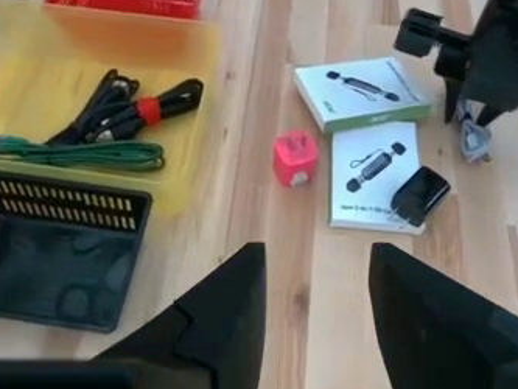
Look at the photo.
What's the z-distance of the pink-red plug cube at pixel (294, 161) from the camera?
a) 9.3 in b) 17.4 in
b

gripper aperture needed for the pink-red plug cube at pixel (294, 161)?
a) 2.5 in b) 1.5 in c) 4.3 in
b

